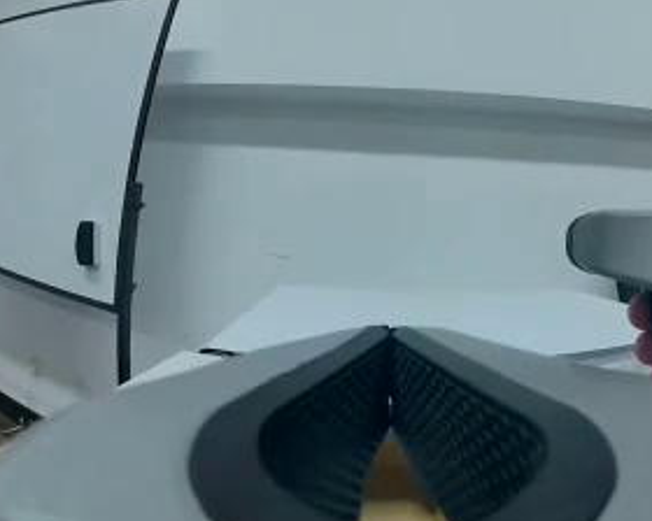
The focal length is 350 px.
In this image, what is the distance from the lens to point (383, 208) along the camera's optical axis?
1054mm

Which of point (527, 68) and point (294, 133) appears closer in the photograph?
point (527, 68)

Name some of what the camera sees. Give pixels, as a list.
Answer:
- container (401,496)

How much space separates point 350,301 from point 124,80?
904 millimetres

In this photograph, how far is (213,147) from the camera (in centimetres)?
114.6

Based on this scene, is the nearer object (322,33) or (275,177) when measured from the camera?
(322,33)

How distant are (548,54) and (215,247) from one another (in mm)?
1226

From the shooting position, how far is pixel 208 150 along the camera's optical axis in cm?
115.0

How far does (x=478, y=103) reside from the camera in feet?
2.976

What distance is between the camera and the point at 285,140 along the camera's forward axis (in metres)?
1.096

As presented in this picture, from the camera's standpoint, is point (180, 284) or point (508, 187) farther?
point (180, 284)

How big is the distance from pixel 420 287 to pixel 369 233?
0.736 feet

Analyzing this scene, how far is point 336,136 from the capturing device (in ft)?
3.488

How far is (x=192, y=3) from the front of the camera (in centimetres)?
99.6

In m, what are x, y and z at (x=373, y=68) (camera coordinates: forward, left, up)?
(0.893, -0.126, 0.546)

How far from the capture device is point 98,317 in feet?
3.971

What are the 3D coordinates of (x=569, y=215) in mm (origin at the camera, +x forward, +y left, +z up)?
(941, -759, 107)

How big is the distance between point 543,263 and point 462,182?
366mm
